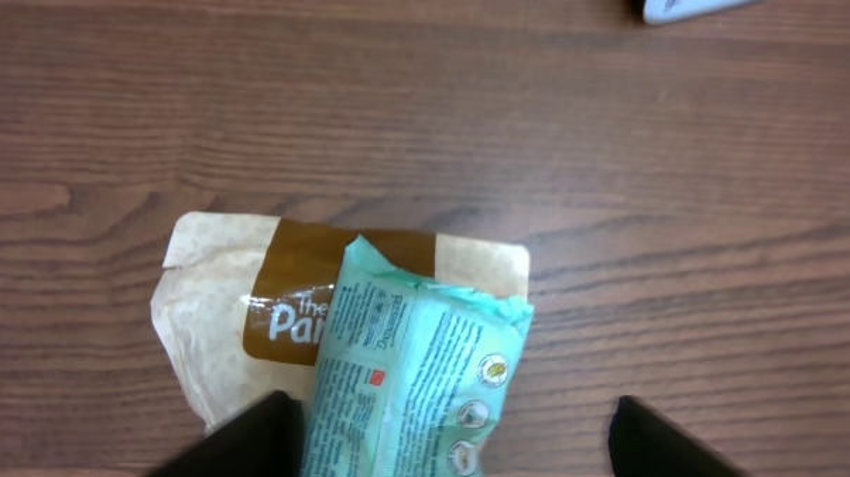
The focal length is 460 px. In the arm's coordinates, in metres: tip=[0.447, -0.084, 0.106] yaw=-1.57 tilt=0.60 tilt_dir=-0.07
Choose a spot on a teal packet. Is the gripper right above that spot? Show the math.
Teal packet: at (424, 343)
Where the gripper would land: (439, 380)
Gap right in the picture ≈ -0.006 m
Gap up in the picture ≈ 0.012 m
Picture right, in the arm's axes = (cos(yaw), sin(yaw)) = (cos(-1.57), sin(-1.57)) = (0.001, -1.000)
Picture up, in the arm's axes = (-sin(yaw), cos(yaw)) = (1.000, 0.001)
Move = gap right × picture right + gap up × picture up = -0.006 × (0.001, -1.000) + 0.012 × (1.000, 0.001) = (0.012, 0.006) m
New position = tip + move = (0.447, -0.084) + (0.012, 0.006) = (0.459, -0.078) m
Length of the move = √(0.012² + 0.006²) = 0.013 m
Lined up (within 0.02 m)? 0.013 < 0.02, so yes
